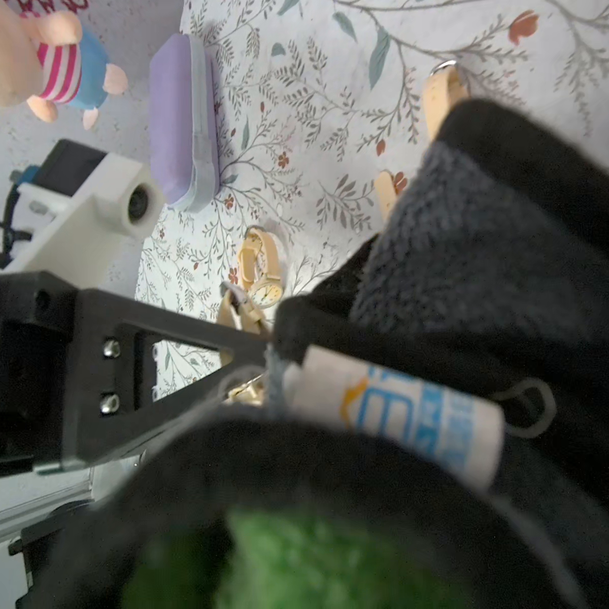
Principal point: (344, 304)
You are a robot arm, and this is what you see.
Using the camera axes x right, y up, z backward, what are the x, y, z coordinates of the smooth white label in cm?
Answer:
1.1, -1.8, -5.9
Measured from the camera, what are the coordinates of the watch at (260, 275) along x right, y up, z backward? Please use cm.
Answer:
-8.0, 2.0, -32.0
